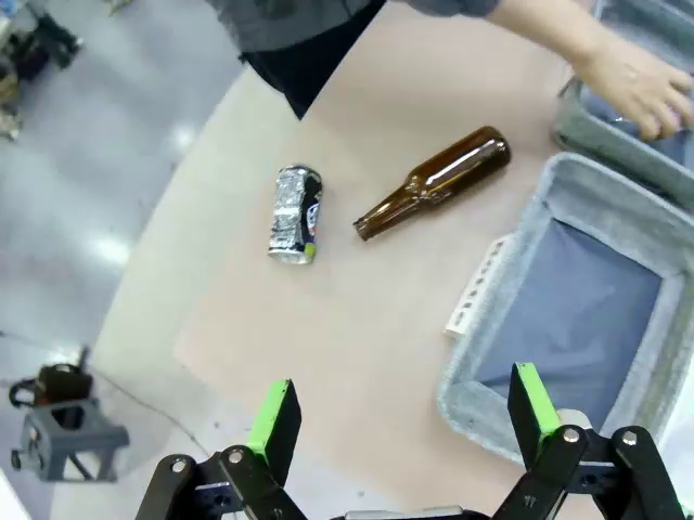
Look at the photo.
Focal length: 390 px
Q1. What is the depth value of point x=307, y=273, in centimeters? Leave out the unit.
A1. 46.1

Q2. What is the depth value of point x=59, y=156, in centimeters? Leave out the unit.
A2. 186.8

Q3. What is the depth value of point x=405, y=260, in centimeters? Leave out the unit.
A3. 43.7

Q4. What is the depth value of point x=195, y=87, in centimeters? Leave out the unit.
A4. 166.5

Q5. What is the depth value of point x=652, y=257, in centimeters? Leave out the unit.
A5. 35.6

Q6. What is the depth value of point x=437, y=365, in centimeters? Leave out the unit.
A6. 40.8

